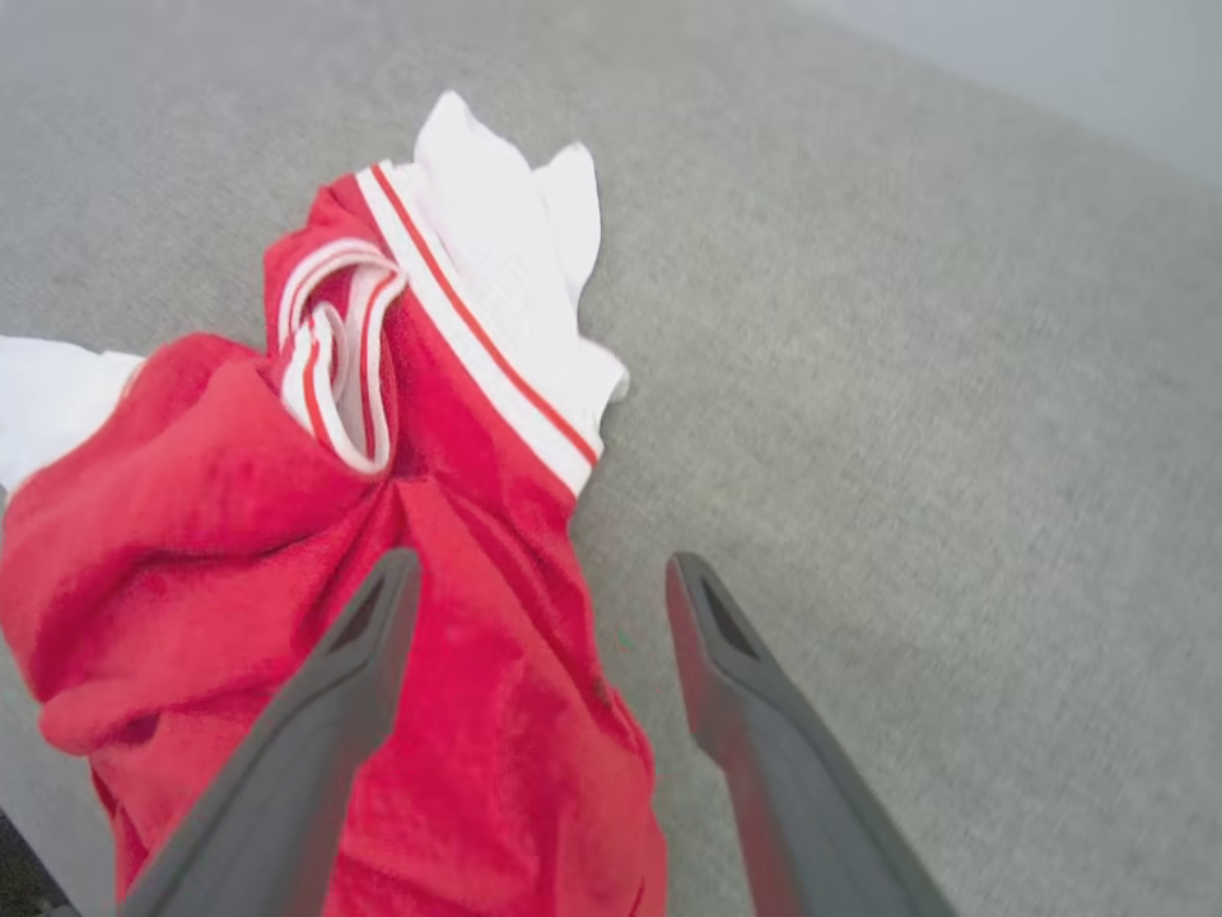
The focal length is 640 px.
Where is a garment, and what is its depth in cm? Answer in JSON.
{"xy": [377, 437], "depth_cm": 18.3}
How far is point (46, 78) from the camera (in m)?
0.333
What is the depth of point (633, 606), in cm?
19.8
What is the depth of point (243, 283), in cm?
26.0
